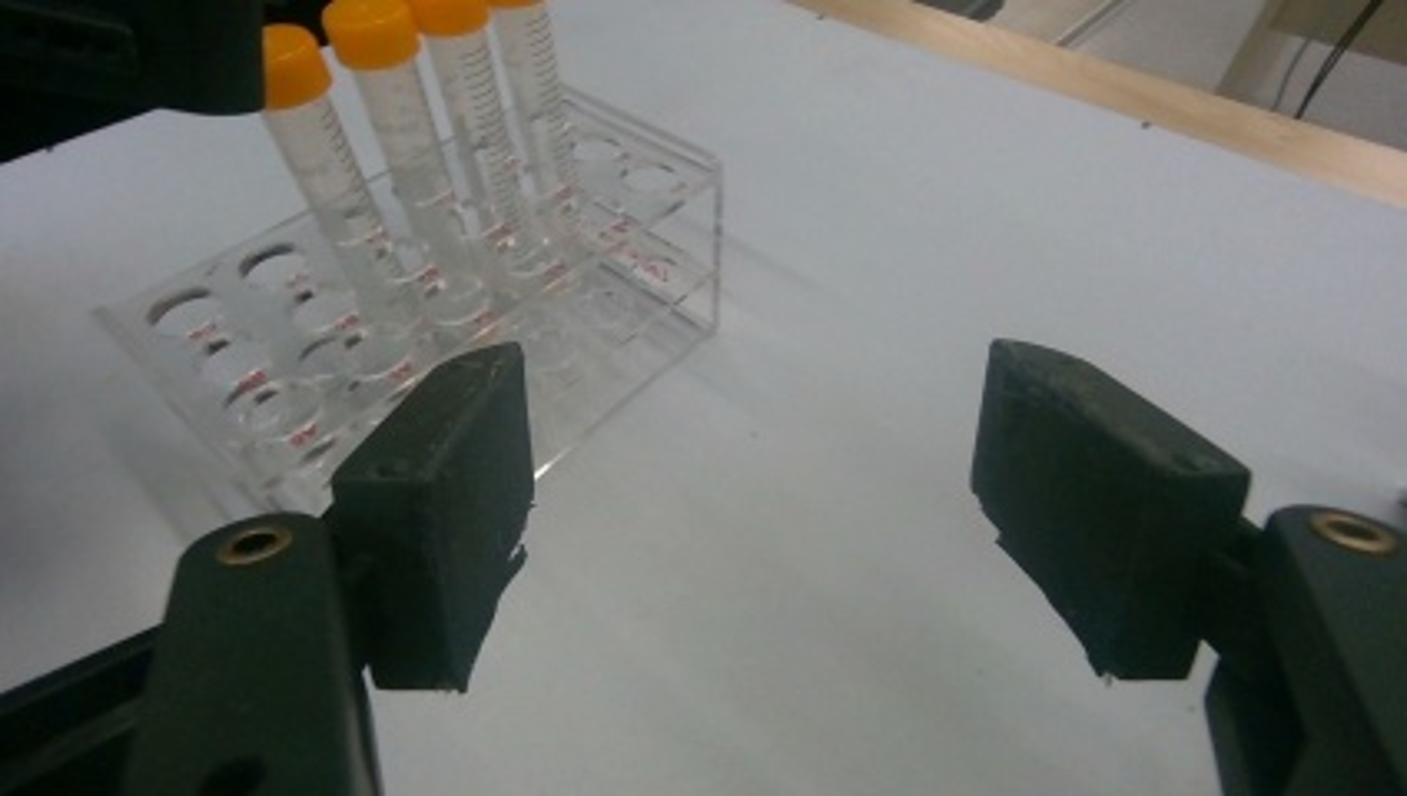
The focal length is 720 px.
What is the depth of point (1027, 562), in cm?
9.0
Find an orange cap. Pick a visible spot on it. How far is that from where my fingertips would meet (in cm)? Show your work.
Where the fingertips would meet: at (759, 439), depth ≈ 11.2 cm
Orange cap: at (379, 51), depth ≈ 17.5 cm
Forward = object depth - fingertip depth = 17.5 - 11.2 = 6.3 cm
Right of the fingertips ≈ -8.8 cm
Down from the fingertips ≈ -9.1 cm
Straight-line distance = sqrt(forward^2 + right^2 + down^2) = sqrt(6.3^2 + (-8.8)^2 + (-9.1)^2) = 14.1 cm
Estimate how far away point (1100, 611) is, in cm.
7.8
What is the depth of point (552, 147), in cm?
23.0
